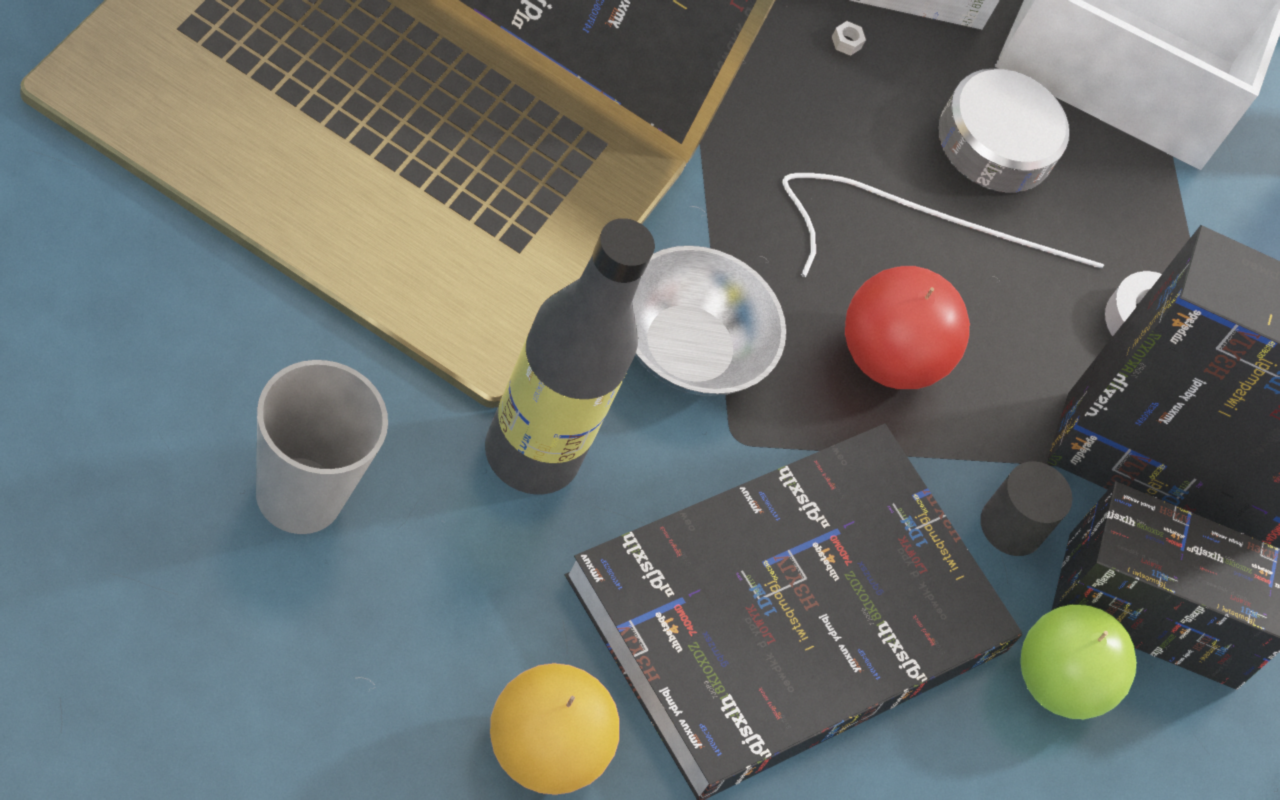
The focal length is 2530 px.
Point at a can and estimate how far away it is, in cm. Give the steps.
Pixel: (1003, 130)
Opposite edges: (951, 96), (1054, 164)
Span in pixels = √((1054 - 951)² + (164 - 96)²) = 123 px
Actual span ≈ 8.4 cm
Depth = focal length · actual span / span in pixels = 2530 · 8.4 / 123 = 172.8 cm
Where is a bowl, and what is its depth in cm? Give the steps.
Pixel: (706, 322)
Opposite edges: (709, 248), (709, 395)
Span in pixels = 395 - 248 = 147 px
Actual span ≈ 9.6 cm
Depth = focal length · actual span / span in pixels = 2530 · 9.6 / 147 = 165.2 cm
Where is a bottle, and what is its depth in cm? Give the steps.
Pixel: (571, 366)
Opposite edges: (528, 333), (623, 377)
Span in pixels = √((623 - 528)² + (377 - 333)²) = 105 px
Actual span ≈ 5.9 cm
Depth = focal length · actual span / span in pixels = 2530 · 5.9 / 105 = 142.2 cm
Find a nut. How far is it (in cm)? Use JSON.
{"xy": [851, 33], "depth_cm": 176.3}
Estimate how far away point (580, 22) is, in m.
1.635
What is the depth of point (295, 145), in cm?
158.7
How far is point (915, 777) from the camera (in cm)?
148.8
